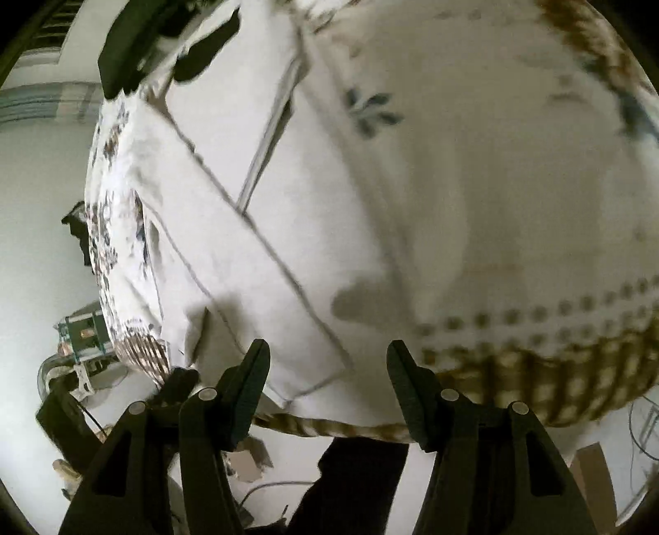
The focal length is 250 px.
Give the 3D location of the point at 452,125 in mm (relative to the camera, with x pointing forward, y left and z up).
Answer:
(92, -59, 73)

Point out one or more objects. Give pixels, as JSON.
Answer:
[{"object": "white garment", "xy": [247, 231]}, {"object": "patterned tablecloth", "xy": [515, 206]}, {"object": "cable", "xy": [282, 483]}]

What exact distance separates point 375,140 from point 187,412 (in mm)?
134

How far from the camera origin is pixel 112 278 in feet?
1.181

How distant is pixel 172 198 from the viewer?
0.193 m

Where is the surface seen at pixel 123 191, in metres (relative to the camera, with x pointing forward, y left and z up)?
(0.282, 0.313, 0.139)

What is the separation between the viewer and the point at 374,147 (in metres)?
0.108

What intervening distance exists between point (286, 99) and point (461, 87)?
0.096 metres

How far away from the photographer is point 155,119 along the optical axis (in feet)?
0.687

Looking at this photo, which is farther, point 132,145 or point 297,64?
point 132,145

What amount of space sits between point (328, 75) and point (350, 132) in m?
0.039

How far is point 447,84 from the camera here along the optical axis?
0.087 meters

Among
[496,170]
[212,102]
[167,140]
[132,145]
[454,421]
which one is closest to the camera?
[454,421]

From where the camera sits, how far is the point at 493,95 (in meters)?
0.077

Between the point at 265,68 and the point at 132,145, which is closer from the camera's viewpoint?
the point at 265,68

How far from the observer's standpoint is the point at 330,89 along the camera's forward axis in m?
0.106

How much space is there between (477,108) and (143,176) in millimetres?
322

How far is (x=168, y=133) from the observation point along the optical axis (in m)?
0.190
